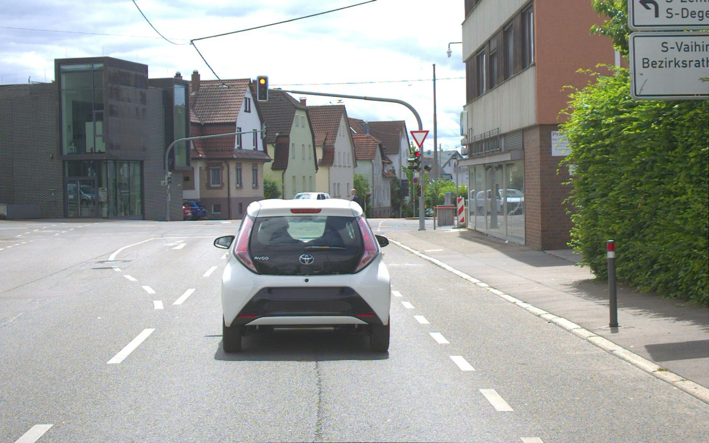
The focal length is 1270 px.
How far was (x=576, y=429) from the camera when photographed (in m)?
8.24

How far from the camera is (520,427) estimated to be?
27.3 ft

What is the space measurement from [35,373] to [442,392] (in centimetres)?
359

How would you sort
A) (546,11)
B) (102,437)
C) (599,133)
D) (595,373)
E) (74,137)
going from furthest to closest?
(74,137), (546,11), (599,133), (595,373), (102,437)

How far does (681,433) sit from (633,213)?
9740 mm

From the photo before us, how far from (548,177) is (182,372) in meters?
20.8

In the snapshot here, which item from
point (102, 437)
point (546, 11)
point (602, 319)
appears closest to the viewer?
point (102, 437)

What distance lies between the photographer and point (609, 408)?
9.04 metres

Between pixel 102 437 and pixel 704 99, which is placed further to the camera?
pixel 704 99

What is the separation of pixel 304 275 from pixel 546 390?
101 inches

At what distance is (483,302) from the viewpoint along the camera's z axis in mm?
17975

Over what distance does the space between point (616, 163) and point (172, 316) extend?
277 inches

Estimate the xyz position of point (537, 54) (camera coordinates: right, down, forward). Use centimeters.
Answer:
(473, -413, 3232)

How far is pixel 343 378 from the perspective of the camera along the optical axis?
1042 cm

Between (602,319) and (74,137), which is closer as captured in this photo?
(602,319)

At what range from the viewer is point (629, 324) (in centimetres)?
1404

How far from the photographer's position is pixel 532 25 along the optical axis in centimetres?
3262

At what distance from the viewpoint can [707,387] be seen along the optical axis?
9884 mm

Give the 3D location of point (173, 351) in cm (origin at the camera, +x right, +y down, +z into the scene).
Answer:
(-174, 130, 1234)

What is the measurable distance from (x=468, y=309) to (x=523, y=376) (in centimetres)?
610

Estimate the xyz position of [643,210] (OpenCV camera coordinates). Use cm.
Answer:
(407, -9, 1764)

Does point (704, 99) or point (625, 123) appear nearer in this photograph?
point (704, 99)

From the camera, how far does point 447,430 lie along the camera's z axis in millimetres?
8275
